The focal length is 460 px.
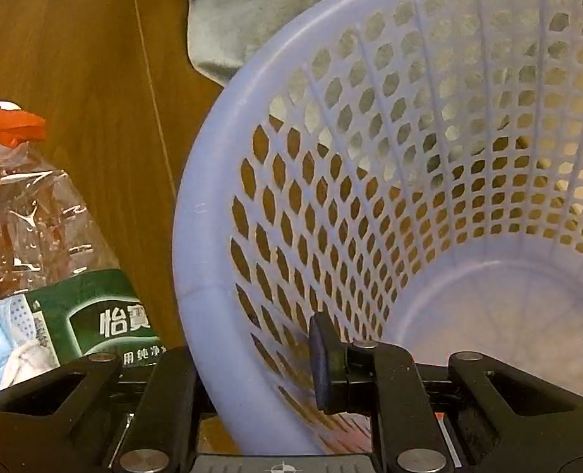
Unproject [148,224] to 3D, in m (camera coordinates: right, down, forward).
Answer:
(-0.090, -0.007, 0.286)

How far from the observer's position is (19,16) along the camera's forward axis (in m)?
0.323

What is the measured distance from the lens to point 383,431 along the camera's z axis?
6.4cm

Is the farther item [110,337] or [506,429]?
[110,337]

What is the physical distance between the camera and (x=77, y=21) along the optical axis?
0.364m

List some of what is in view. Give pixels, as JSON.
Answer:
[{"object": "tilted purple mesh basket", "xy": [505, 129]}]

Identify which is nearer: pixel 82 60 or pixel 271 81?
pixel 271 81

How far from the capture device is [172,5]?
474mm

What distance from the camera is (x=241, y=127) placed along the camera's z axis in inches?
4.67

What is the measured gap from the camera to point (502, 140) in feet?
0.681

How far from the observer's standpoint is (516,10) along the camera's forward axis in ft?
0.568

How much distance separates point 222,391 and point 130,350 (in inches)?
4.54

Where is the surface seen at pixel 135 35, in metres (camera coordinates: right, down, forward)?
(-0.148, -0.192, 0.400)

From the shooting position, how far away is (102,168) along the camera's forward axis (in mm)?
288

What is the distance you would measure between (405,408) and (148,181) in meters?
0.270

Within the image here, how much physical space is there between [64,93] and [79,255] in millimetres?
172

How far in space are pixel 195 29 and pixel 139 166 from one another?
0.217m

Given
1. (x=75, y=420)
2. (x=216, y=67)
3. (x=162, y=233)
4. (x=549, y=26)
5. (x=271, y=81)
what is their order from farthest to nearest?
(x=216, y=67)
(x=162, y=233)
(x=549, y=26)
(x=271, y=81)
(x=75, y=420)
